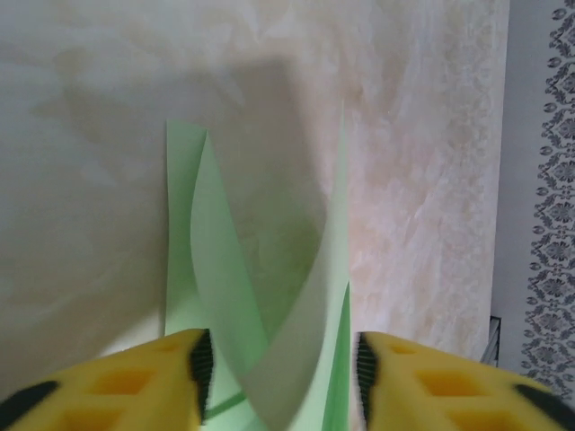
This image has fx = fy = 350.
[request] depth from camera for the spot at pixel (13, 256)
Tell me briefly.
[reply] Somewhere near 3.0 in.
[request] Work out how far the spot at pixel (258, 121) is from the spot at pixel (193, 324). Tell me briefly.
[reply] Roughly 2.9 in in a straight line.
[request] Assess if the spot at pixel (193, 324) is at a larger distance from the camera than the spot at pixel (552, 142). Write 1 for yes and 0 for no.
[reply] 0
